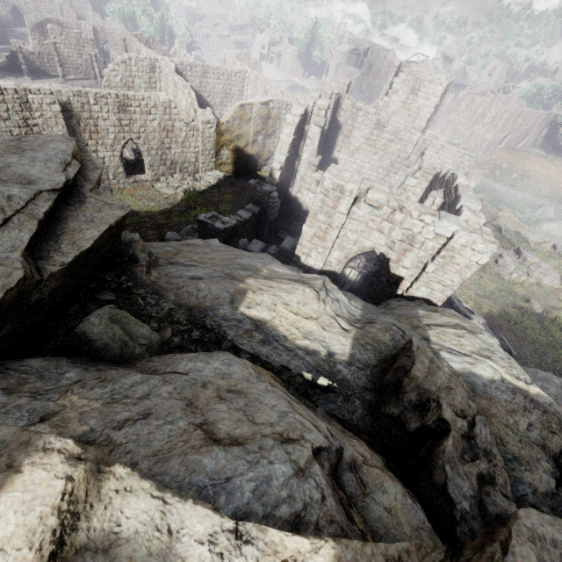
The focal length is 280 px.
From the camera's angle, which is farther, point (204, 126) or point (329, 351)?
point (204, 126)

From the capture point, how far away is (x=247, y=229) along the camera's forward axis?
1658cm

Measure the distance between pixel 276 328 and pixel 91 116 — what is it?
20829 millimetres

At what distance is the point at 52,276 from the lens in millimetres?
3650

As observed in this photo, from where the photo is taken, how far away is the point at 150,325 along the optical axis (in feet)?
13.9

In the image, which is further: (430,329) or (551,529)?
(430,329)

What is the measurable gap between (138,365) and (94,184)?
3.91m

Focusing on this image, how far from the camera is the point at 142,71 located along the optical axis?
83.7ft

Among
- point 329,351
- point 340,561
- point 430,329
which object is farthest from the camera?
point 430,329

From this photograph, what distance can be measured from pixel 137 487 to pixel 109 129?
76.4 feet

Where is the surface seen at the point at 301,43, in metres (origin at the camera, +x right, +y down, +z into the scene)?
(5.69, -65.51, 77.50)

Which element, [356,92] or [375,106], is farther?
[356,92]

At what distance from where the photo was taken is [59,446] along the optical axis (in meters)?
1.64

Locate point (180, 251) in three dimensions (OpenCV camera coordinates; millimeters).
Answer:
(-2811, -822, 7855)

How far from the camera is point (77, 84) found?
34.6 metres

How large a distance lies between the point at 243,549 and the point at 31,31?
64624mm

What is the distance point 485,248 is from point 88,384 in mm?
10540

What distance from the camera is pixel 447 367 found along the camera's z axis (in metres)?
5.33

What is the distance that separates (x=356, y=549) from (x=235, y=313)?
387 cm

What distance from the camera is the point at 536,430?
16.4 feet

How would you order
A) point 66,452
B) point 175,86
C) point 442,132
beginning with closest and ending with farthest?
point 66,452 → point 175,86 → point 442,132

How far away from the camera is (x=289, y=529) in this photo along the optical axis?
2.14 m

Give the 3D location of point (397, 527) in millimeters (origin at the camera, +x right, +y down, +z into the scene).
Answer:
(1127, 2387, 2723)
